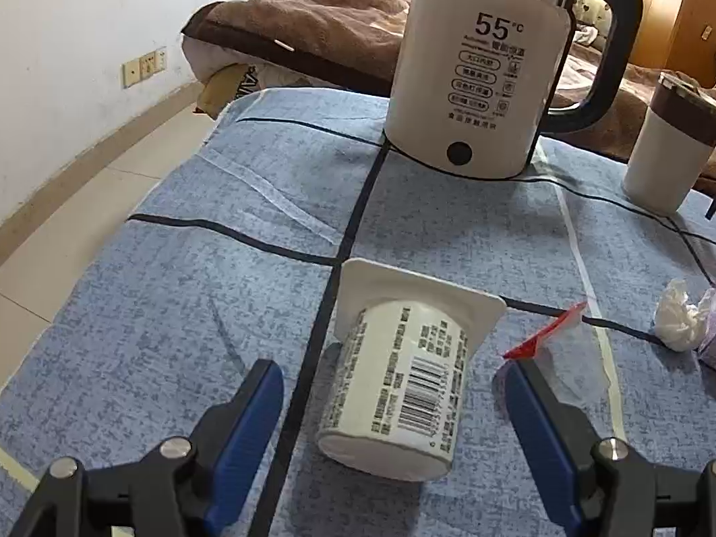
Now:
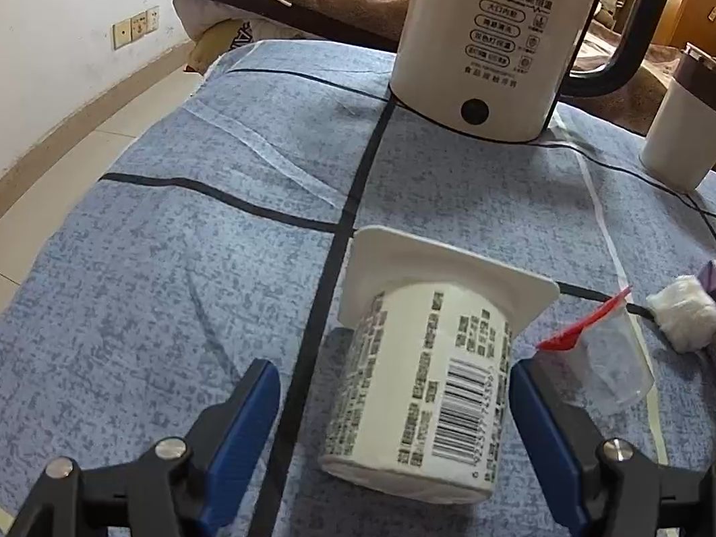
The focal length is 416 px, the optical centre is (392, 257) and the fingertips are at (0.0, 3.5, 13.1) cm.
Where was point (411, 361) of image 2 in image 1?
[383, 359]
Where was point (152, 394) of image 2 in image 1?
[183, 395]
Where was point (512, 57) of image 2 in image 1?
[490, 102]
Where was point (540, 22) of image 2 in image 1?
[514, 68]
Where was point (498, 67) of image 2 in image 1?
[478, 112]
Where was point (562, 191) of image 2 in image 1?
[539, 222]
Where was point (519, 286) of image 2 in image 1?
[474, 303]
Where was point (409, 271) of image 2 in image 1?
[385, 292]
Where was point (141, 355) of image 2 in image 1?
[174, 364]
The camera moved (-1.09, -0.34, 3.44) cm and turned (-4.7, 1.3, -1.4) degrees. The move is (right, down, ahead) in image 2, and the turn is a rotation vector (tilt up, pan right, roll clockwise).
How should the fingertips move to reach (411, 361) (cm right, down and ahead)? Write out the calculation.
Match in image 1: (383, 359)
Lens distortion: small
Corrected for the turn = (383, 359) rotated by (4.7, -1.3, 1.4) degrees = (372, 323)
Shift in x = 372 - 411 = -39 px
Pixels from centre = 372 - 392 = -20 px
Depth = (focal length × move right - pixels from centre × move ahead) / shift = (416 × (-1.09) - (-20) × 3.44) / (-39) = (-453.44 - (-68.8)) / (-39) = -384.64 / (-39) = 9.9 cm
Right of the camera = (x - centre x) × depth / focal length = (411 - 392) × 9.9 / 416 = 0.5 cm
Down from the camera = (y - centre y) × depth / focal length = (361 - 257) × 9.9 / 416 = 2.5 cm
Offset = (right, down, depth) - fingertips = (0.5, 2.5, 9.9) - (0.0, 3.5, 13.1) = (0.5, -1.0, -3.2) cm
Between the fingers? maybe
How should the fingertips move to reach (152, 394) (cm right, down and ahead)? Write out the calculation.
Match in image 1: (183, 395)
Lens distortion: significant, but it mostly cancels in the depth
Corrected for the turn = (183, 395) rotated by (4.7, -1.3, 1.4) degrees = (173, 354)
Shift in y = 354 - 394 = -40 px
Pixels from centre = 354 - 257 = 97 px
Depth = (focal length × move down - pixels from centre × move ahead) / shift = (416 × (-0.34) - 97 × 3.44) / (-40) = (-141.44 - 333.68) / (-40) = -475.12 / (-40) = 11.9 cm
Right of the camera ≈ -8.2 cm
Down from the camera ≈ 4.7 cm
Offset = (right, down, depth) - fingertips = (-8.2, 4.7, 11.9) - (0.0, 3.5, 13.1) = (-8.2, 1.2, -1.2) cm
Between the fingers? no
